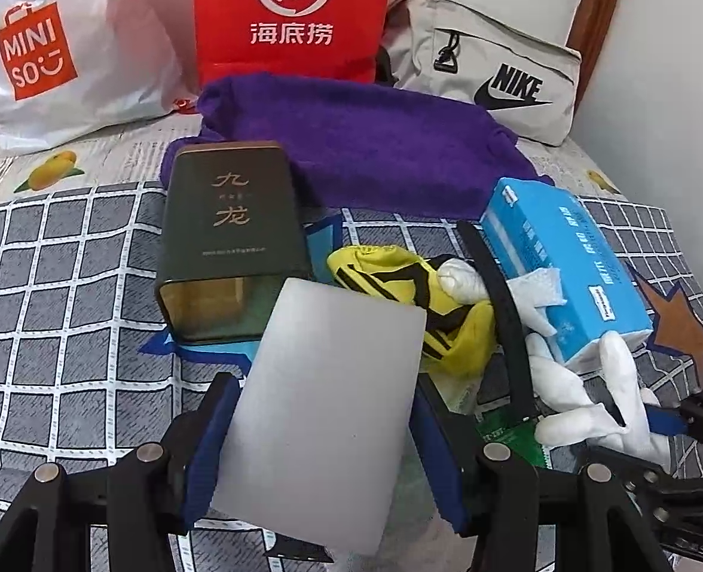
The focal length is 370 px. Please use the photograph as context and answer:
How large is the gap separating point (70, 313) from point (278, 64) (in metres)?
0.360

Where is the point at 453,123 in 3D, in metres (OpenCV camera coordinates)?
(0.132, -0.205, 0.422)

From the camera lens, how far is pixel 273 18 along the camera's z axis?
0.332 m

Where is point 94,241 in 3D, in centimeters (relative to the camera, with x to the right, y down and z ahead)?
(-18.8, -3.3, 22.0)

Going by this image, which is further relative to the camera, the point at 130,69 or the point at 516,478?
the point at 130,69

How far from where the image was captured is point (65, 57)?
215mm

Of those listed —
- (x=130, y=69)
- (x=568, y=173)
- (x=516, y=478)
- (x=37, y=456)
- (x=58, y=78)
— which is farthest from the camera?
(x=568, y=173)

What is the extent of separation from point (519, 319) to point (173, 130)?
1.230 ft

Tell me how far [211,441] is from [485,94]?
1.663 feet

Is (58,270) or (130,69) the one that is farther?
(130,69)

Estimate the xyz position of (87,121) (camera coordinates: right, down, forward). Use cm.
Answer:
(-27.9, -17.9, 28.9)

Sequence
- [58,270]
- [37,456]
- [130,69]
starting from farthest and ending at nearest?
[130,69] > [58,270] > [37,456]

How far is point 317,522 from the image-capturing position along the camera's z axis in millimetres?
83

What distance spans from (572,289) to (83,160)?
450 mm

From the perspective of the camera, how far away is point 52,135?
28.5 cm

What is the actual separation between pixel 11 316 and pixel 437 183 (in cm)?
34.3

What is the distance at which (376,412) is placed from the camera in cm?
10.1

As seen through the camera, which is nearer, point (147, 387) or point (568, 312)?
point (147, 387)

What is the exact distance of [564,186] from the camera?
16.54 inches

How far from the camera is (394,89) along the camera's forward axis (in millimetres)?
413

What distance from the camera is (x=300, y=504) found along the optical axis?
85mm

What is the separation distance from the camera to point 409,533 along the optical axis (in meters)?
0.150

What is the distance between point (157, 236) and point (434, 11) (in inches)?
17.53
